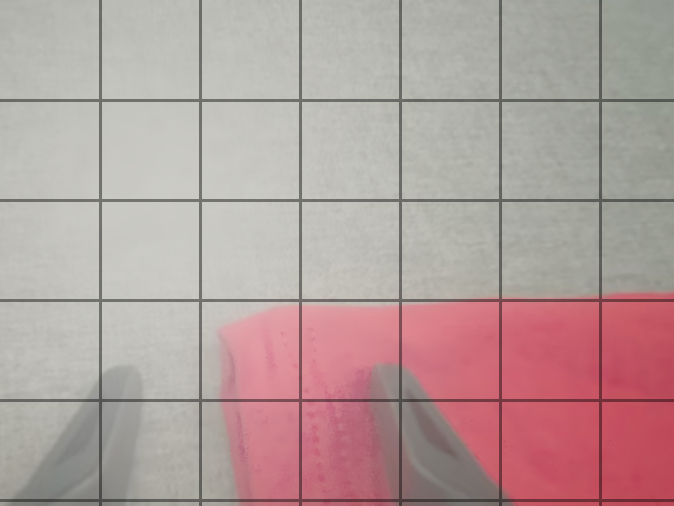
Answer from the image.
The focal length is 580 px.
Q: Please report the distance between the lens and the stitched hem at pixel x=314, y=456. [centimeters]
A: 10
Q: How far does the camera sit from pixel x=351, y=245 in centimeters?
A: 13
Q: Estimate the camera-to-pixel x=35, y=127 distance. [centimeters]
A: 13
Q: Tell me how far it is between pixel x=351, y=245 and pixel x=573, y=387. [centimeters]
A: 6
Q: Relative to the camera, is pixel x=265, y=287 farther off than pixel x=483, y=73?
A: No
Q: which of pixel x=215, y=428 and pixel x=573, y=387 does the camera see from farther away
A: pixel x=573, y=387
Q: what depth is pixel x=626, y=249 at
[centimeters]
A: 15
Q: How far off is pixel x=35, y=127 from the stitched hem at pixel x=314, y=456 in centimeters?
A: 10
